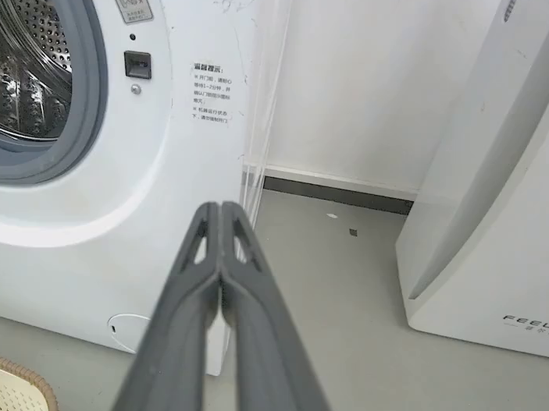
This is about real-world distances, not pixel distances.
**how far is it the spot at pixel (247, 83) to the spot at pixel (515, 54)**
37.8 cm

**What's the depth of the spot at pixel (4, 94) in this frame?**
60.5 cm

**Next, the distance between the spot at pixel (112, 367) and the spot at pixel (428, 374).**
51.3 cm

**The spot at pixel (515, 54) and the spot at pixel (112, 367): which of them is farther from the lens?**
The spot at pixel (112, 367)

**Compute the depth of the spot at pixel (247, 83) in camera coordinates.**
28.8 cm

**What distance is the spot at pixel (395, 235) from the camera at?**
91.8 cm

**Farther one, the spot at pixel (428, 374) or the spot at pixel (492, 136)?**
The spot at pixel (428, 374)

**Measure the spot at pixel (395, 235) to the spot at pixel (4, 94), straight line.**
84.8 cm

